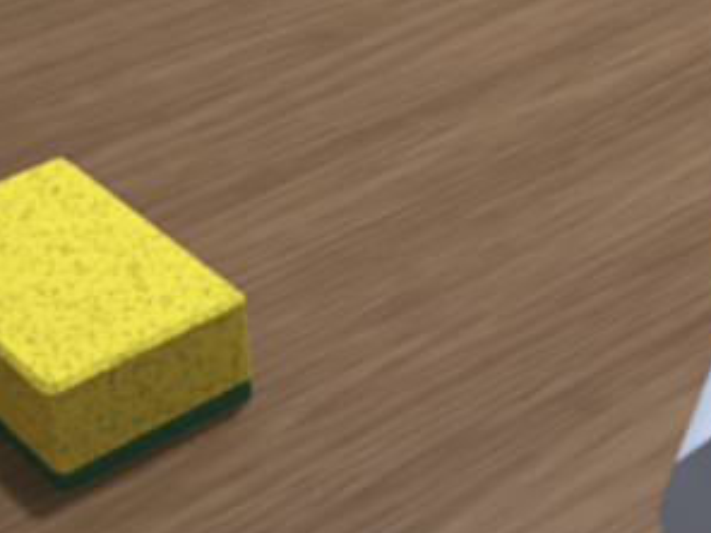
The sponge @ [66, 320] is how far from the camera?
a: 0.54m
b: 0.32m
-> a
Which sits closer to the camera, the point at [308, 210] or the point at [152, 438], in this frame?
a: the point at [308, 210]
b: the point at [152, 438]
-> b
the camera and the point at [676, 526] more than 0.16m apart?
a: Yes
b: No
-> a
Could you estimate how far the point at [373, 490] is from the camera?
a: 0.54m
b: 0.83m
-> a
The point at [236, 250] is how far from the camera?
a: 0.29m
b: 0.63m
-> b
